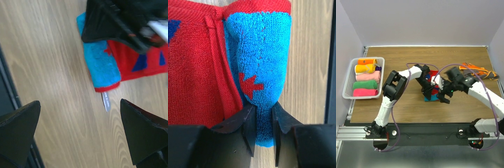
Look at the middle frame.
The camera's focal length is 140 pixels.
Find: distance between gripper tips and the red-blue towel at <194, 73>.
~7.2 centimeters.
